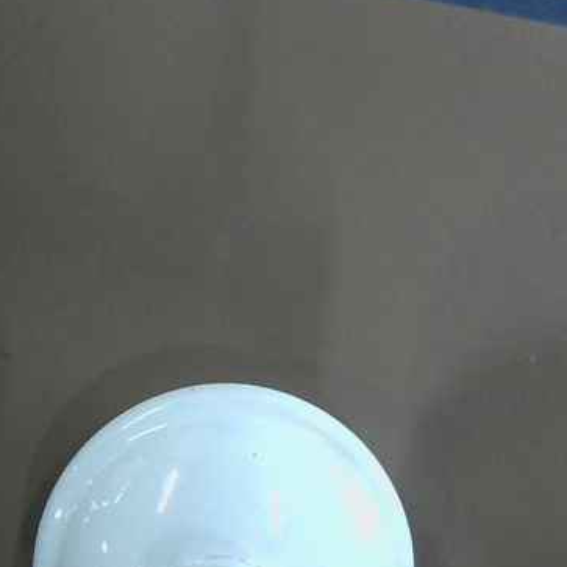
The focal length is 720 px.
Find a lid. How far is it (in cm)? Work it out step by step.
Pixel: (224, 506)
Opposite edges: (49, 499), (397, 499)
Span in pixels = 397 − 49 = 348 px
True span ≈ 9.8 cm
Distance = focal length × true span ÷ span in pixels = 720 × 9.8 ÷ 348 = 20.3 cm
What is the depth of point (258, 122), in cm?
21.7
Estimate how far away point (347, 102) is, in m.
0.22
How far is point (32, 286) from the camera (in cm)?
21.5
